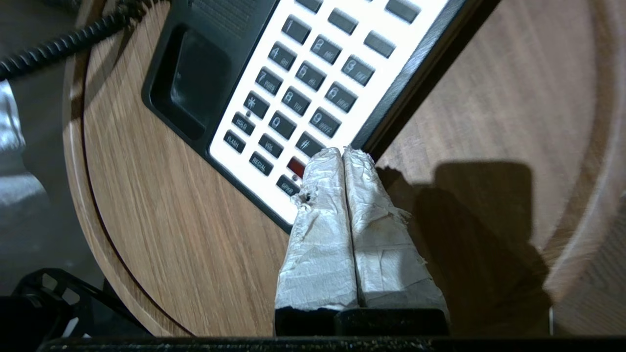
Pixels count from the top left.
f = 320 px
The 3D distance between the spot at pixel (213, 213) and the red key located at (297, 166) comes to 3.7in.
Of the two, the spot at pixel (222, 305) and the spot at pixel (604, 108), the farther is the spot at pixel (222, 305).
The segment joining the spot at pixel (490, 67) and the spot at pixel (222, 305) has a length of 9.4in.
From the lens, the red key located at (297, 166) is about 7.0in away.
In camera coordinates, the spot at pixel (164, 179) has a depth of 10.1in.
